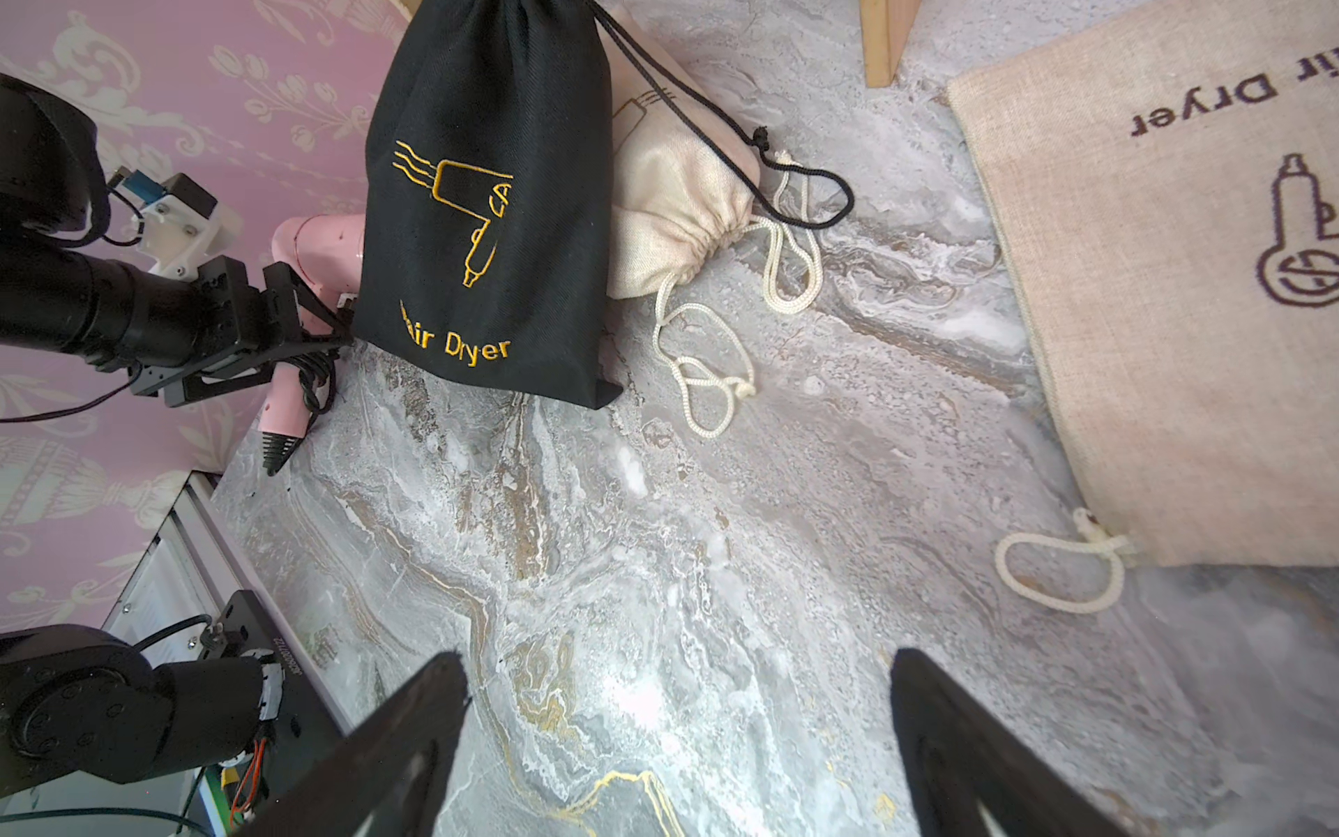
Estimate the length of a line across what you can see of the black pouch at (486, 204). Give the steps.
Real size ≈ 14.1 cm
Endpoints: (367, 204), (610, 204)
Size in pixels = 610 - 367 = 243 px
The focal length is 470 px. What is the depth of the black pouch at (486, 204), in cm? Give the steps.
Distance = focal length · real size / size in pixels = 470 · 14.1 / 243 = 27.3 cm
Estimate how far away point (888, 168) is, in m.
0.269
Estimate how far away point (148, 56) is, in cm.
41.4
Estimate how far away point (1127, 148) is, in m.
0.218
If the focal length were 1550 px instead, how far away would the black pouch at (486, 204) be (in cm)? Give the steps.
Distance = focal length · real size / size in pixels = 1550 · 14.1 / 243 = 89.9 cm
